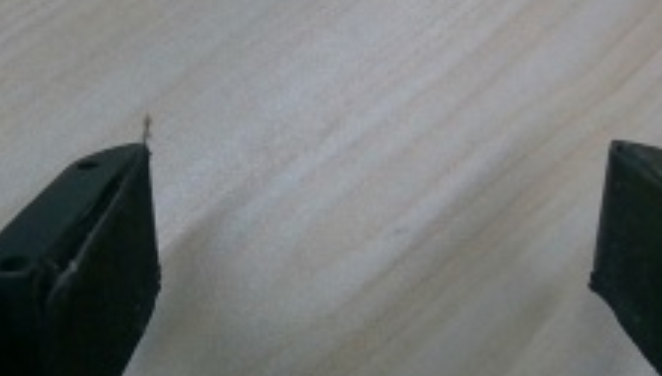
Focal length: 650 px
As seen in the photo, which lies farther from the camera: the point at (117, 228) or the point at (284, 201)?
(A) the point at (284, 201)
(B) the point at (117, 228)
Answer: A
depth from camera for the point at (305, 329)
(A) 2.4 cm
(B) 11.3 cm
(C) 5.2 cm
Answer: B
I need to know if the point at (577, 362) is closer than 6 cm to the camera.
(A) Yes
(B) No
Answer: B
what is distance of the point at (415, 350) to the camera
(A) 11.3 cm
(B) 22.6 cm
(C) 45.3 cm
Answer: A
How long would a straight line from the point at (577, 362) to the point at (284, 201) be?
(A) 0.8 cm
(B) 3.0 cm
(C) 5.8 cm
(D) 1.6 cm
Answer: C
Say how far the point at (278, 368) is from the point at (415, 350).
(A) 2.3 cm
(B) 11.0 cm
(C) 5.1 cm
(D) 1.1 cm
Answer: A
